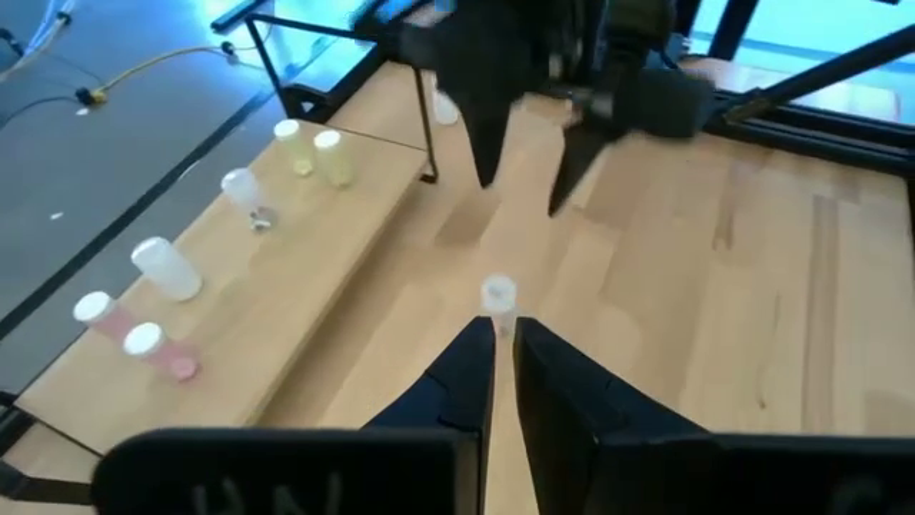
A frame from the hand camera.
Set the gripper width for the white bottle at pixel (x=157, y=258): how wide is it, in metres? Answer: 0.03
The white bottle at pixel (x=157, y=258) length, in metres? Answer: 0.06
